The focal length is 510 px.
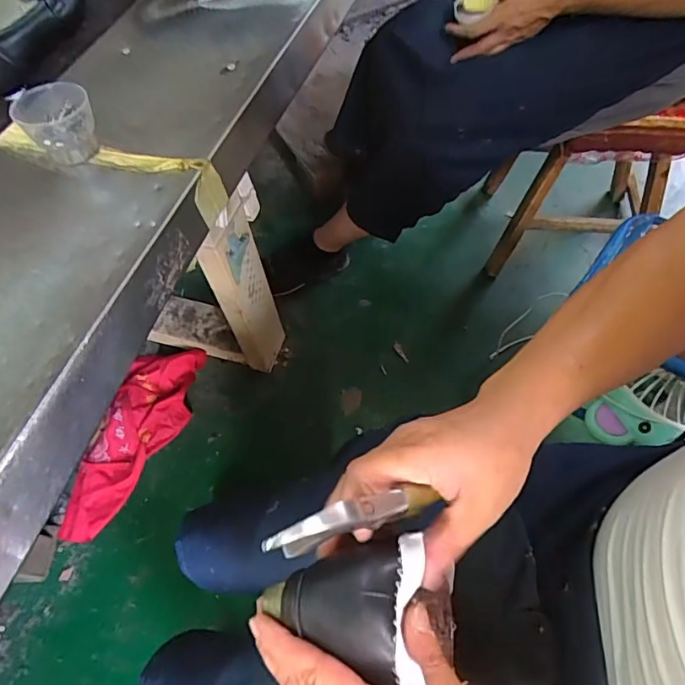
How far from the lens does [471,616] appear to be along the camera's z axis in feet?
1.310

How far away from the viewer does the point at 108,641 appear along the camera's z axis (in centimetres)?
90.7

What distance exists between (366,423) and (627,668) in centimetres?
78.4

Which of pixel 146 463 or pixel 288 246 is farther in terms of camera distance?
pixel 288 246

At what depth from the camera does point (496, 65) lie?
0.770 m

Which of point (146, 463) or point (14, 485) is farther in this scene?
point (146, 463)

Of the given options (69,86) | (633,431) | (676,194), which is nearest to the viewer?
(69,86)

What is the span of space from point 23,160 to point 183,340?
0.648 metres

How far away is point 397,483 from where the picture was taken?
0.983ft

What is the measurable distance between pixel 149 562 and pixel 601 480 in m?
0.843

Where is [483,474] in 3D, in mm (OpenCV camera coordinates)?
(82, 76, 296)

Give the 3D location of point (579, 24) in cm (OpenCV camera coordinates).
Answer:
(35.6, -47.7, 74.0)

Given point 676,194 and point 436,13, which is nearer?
point 436,13

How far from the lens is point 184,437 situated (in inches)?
42.52

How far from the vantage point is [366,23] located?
1.620 m

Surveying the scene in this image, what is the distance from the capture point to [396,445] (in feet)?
1.003

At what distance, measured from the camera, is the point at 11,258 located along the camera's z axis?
0.430 metres

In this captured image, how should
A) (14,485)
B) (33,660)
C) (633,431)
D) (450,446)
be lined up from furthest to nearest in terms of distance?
(33,660)
(633,431)
(14,485)
(450,446)

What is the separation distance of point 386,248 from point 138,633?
37.29 inches

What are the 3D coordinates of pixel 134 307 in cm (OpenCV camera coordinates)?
(-16.6, -2.9, 41.6)

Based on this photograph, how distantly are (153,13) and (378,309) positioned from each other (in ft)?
2.425

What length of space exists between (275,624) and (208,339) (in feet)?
2.853

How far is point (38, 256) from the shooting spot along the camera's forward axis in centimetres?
42.8
